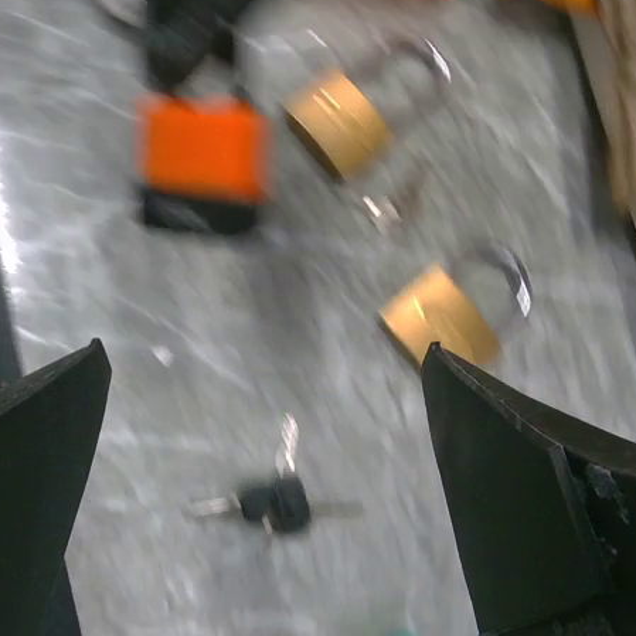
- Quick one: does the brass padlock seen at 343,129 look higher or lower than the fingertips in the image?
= higher
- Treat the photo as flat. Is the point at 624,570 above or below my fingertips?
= below
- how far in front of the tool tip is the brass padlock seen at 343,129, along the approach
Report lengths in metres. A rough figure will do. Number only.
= 0.20
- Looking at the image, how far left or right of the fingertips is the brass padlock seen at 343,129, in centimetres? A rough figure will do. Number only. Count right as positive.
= 4
